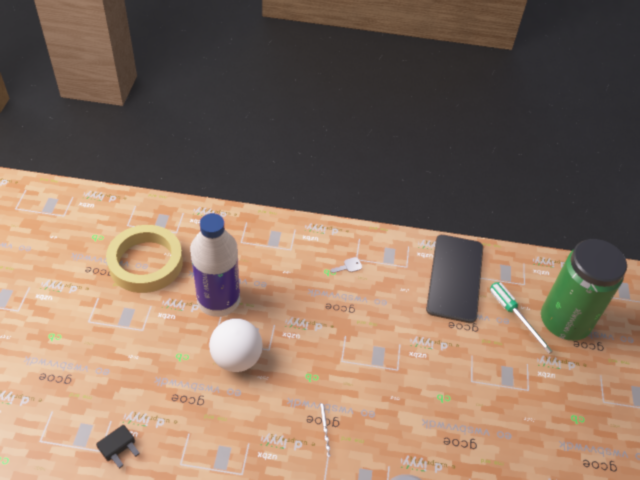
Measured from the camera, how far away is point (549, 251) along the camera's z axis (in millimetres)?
1119

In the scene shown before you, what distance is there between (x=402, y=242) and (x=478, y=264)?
115 mm

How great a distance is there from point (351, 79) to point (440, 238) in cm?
140.0

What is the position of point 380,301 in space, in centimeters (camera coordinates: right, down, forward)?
(8.5, 8.6, 104.5)

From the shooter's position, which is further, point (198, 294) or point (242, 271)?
point (242, 271)

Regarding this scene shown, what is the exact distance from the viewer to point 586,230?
2.061m

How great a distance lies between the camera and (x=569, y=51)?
2.571 metres

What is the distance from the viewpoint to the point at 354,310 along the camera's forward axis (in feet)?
3.390

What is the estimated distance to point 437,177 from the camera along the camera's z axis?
2157 millimetres

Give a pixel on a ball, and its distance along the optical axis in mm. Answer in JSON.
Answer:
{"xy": [236, 345], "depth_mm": 917}

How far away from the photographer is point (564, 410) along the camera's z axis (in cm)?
95.5

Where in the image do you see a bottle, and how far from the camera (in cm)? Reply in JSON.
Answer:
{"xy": [215, 267], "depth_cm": 92.8}

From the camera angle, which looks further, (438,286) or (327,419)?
(438,286)

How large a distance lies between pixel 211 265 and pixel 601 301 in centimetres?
49.1

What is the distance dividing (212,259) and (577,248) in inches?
17.99

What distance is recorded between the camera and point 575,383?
38.60 inches

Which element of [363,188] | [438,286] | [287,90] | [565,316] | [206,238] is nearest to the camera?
[206,238]

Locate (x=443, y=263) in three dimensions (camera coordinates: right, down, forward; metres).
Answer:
(0.179, 0.034, 1.083)

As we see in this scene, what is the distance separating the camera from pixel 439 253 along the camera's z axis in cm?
109.4
